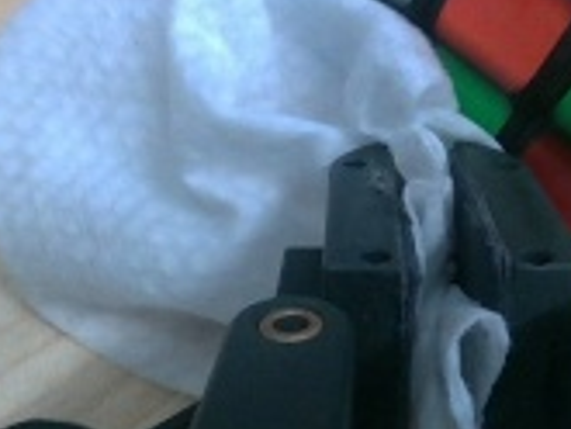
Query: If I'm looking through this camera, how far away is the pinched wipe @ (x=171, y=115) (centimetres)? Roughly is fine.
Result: 10 cm.
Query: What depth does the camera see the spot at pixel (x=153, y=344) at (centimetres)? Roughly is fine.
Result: 10 cm.
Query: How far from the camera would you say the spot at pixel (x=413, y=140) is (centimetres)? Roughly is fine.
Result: 9 cm.
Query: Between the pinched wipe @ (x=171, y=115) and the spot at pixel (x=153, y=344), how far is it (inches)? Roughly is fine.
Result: 1 in.
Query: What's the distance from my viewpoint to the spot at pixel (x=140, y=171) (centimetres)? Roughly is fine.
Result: 10 cm.
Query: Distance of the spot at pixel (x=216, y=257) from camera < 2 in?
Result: Nope.
